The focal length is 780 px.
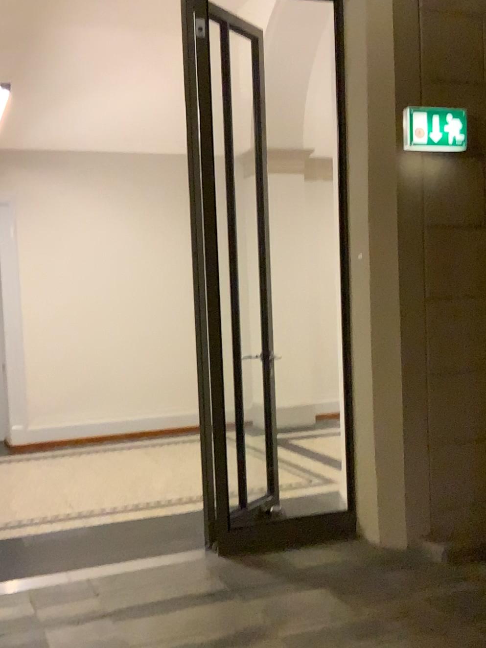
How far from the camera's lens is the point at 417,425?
438cm

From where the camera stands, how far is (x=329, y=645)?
312cm

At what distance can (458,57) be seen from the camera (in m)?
4.41

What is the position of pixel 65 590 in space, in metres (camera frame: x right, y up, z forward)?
(-0.87, -1.31, 3.77)

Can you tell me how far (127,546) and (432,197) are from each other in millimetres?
2577

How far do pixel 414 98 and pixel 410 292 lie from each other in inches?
41.1

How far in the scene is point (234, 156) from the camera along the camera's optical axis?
4.73 meters

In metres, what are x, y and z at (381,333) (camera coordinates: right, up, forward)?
(0.76, -0.05, 4.34)

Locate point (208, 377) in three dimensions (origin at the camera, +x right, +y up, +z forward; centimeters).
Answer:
(-19, -30, 432)

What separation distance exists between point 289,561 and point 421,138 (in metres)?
2.37

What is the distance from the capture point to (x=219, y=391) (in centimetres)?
432

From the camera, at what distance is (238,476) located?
4.46m

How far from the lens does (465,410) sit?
447 centimetres

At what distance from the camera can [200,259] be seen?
4.25 meters

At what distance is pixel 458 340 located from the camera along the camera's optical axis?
4.45 m

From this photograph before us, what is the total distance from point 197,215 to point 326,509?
1.92 metres
